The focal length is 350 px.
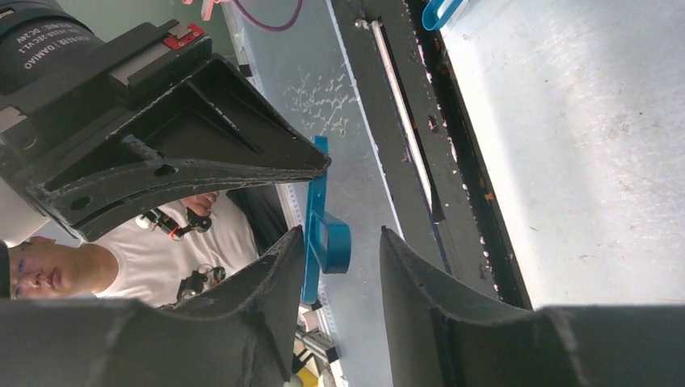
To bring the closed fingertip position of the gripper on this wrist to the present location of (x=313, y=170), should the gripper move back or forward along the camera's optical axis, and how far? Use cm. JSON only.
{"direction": "forward", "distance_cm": 3.3}

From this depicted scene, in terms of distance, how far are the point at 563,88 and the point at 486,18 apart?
84mm

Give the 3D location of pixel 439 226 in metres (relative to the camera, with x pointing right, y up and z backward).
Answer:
(0.102, -0.035, -0.378)

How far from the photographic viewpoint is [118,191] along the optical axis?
143 millimetres

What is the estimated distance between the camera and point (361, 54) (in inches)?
16.43

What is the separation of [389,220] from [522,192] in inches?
7.70

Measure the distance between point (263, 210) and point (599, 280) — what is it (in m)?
1.028

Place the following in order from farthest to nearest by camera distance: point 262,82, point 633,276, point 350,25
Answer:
point 262,82 → point 350,25 → point 633,276

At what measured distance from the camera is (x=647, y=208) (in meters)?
0.212

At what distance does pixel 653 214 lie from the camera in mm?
210

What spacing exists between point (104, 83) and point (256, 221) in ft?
3.586

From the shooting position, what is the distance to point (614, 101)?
21.3cm

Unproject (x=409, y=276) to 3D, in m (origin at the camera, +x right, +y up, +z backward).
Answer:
(0.017, -0.022, -0.090)

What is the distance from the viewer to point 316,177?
18.7 cm

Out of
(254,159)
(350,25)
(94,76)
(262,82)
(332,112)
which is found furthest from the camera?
(262,82)

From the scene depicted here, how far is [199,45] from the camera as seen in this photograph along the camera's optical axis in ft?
0.531

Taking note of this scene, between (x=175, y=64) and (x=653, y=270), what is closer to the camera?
(x=175, y=64)

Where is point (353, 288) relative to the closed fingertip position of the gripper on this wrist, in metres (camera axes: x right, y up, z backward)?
(0.016, -0.149, -0.463)

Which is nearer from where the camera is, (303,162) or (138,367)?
(138,367)

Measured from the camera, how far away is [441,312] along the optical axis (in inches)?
2.50

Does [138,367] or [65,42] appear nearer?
[138,367]

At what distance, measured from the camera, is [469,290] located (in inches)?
3.19

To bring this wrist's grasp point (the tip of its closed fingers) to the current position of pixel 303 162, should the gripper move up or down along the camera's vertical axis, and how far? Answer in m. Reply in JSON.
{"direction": "up", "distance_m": 0.033}

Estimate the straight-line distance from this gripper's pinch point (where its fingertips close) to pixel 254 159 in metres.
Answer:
0.060

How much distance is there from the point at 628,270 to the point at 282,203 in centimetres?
69.3

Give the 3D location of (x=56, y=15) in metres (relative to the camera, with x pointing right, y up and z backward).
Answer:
(-0.128, 0.079, -0.152)
